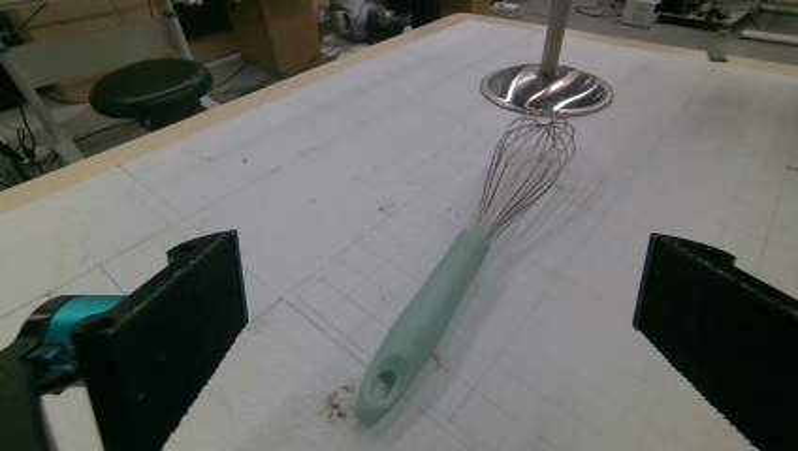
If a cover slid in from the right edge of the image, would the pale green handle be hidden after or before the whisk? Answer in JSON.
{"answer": "after"}
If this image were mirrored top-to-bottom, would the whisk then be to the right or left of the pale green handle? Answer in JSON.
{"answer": "right"}
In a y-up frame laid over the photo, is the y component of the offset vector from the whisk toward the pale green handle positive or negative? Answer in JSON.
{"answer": "negative"}
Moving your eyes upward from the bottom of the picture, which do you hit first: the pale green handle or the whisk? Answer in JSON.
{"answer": "the pale green handle"}
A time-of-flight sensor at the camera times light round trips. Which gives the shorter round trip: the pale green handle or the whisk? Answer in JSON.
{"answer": "the pale green handle"}
